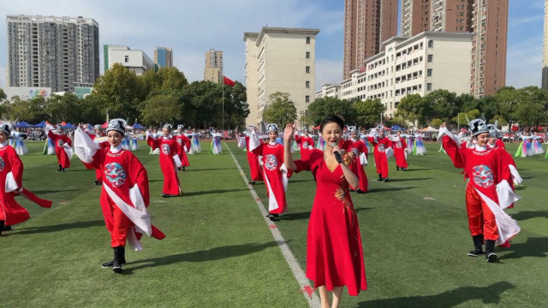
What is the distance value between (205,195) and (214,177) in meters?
4.12

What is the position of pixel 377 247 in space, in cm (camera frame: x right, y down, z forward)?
(158, 142, 596)

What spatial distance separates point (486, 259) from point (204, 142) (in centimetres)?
4595

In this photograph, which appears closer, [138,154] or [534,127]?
[138,154]

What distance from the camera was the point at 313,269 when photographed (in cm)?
348

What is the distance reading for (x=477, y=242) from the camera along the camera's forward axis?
18.4ft

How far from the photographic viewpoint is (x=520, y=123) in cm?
6134

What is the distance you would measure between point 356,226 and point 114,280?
3043 mm

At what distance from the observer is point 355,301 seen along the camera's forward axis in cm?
408

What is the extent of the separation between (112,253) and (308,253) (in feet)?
11.6

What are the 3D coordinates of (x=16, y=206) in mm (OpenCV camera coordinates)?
(-4576, 941, 6949)

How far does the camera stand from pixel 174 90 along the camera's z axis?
67438 mm

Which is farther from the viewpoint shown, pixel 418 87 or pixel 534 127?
pixel 418 87

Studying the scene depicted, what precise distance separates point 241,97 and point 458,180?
61017 mm

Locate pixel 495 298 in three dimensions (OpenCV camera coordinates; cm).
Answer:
(233, 153, 411)

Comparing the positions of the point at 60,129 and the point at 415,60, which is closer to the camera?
the point at 60,129

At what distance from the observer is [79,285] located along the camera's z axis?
4.54 meters

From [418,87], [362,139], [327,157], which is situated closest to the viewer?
[327,157]

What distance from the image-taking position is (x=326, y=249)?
3.45m

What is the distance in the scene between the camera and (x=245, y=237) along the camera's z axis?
659 centimetres

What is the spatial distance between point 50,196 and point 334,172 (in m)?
10.1

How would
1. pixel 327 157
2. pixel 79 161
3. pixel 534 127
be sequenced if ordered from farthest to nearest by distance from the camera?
1. pixel 534 127
2. pixel 79 161
3. pixel 327 157

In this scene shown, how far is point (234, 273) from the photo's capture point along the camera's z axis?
4887 mm
